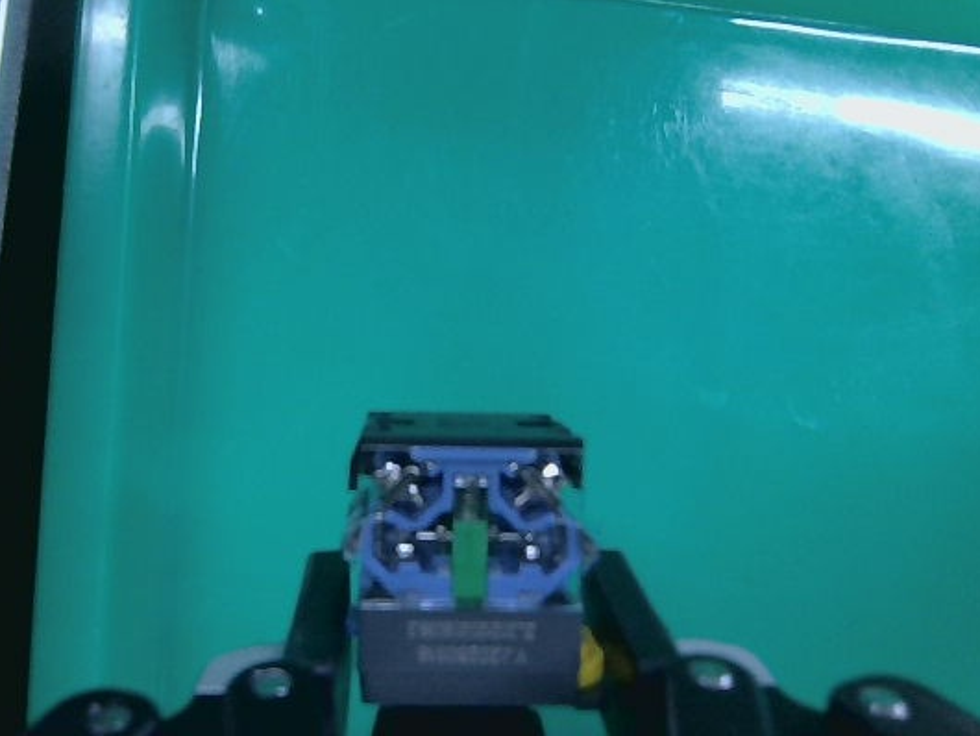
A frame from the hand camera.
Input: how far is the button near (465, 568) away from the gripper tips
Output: The button near (465, 568) is 3.2 centimeters away.
